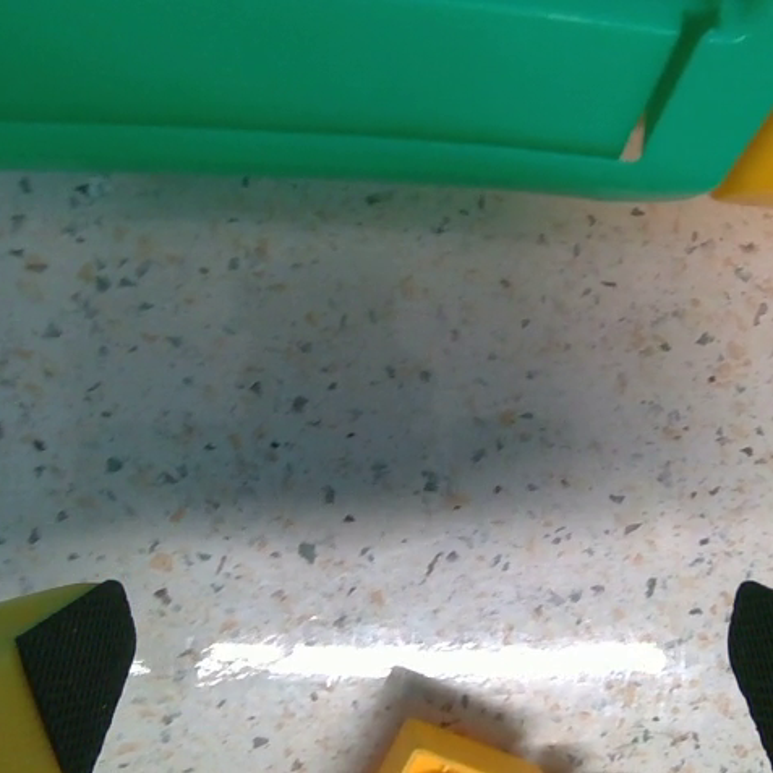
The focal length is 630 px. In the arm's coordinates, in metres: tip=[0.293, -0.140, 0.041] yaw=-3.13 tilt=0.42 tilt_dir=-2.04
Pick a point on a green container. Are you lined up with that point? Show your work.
Green container: pixel (478, 93)
Spot straight below the gripper: (399, 546)
Error right in the picture ≈ 0.005 m
Error up in the picture ≈ 0.073 m
Picture right, in the arm's axes = (cos(yaw), sin(yaw)) = (cos(-3.13), sin(-3.13)) = (-1.000, -0.012)
Picture up, in the arm's axes = (-sin(yaw), cos(yaw)) = (0.012, -1.000)
Move = error right × picture right + error up × picture up = 0.005 × (-1.000, -0.012) + 0.073 × (0.012, -1.000) = (-0.004, -0.073) m
Target = tip + move = (0.293, -0.140) + (-0.004, -0.073) = (0.289, -0.213) m
Distance to move = √((-0.004)² + (-0.073)²) = 0.073 m
Lined up (within 0.02 m)? 0.073 ≥ 0.02, so no
